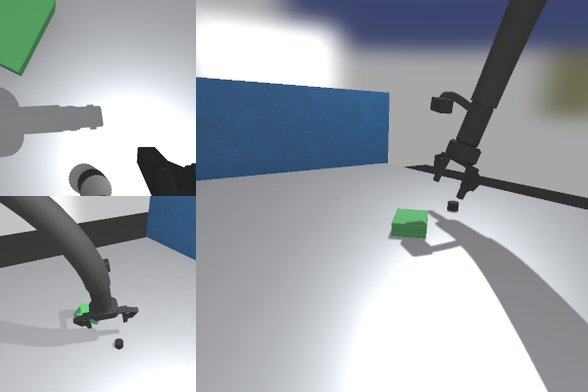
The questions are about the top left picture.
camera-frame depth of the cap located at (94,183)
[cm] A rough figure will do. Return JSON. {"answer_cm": 18}
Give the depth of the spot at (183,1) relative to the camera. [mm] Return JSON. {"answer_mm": 212}
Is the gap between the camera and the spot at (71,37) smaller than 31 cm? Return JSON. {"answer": true}
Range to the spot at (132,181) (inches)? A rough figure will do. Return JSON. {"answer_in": 8}
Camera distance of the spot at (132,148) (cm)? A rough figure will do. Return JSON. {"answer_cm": 20}
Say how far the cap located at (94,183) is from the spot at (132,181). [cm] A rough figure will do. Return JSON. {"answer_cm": 4}
